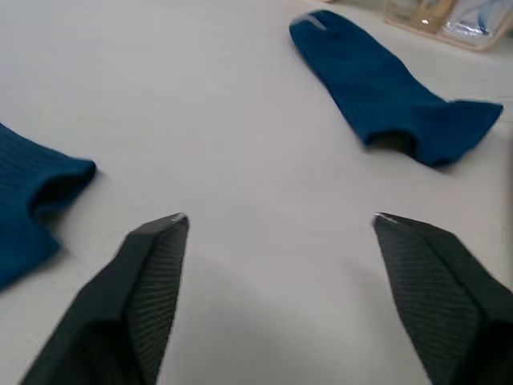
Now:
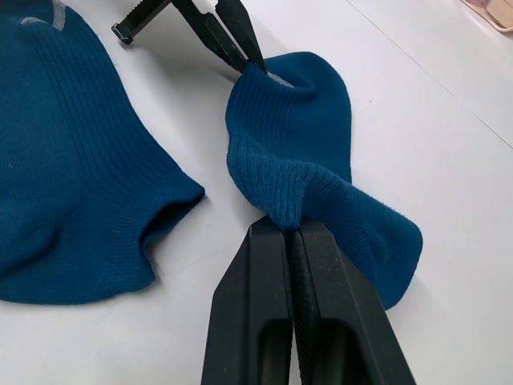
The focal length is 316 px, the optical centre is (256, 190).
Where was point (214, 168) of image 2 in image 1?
[102, 149]
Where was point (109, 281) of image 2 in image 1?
[6, 267]
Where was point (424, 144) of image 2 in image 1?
[293, 82]
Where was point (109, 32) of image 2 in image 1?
out of view
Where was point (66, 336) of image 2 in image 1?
out of view
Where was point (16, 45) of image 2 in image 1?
out of view
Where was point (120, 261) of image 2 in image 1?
[14, 244]
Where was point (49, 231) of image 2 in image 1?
out of view
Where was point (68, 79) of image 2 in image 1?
out of view
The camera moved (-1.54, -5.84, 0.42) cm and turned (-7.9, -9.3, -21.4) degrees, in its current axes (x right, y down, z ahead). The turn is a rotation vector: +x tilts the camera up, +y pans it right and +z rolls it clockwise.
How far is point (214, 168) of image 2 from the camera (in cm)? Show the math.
Match in image 1: (102, 149)
Lens distortion: small
Without the rotation = (102, 149) rotated by (7.9, 9.3, 21.4) degrees = (188, 65)
Shift in y = 65 − 168 = -103 px
Pixels from centre = 65 − 190 = -125 px
Depth = (focal length × move down − pixels from centre × move ahead) / shift = (316 × (-5.84) − (-125) × 0.42) / (-103) = (-1845.44 − (-52.5)) / (-103) = -1792.94 / (-103) = 17.4 cm
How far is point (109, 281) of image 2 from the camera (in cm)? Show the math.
Match in image 1: (6, 267)
Lens distortion: small
Without the rotation = (6, 267) rotated by (7.9, 9.3, 21.4) degrees = (79, 141)
Shift in y = 141 − 281 = -140 px
Pixels from centre = 141 − 190 = -49 px
Depth = (focal length × move down − pixels from centre × move ahead) / shift = (316 × (-5.84) − (-49) × 0.42) / (-140) = (-1845.44 − (-20.58)) / (-140) = -1824.86 / (-140) = 13.0 cm
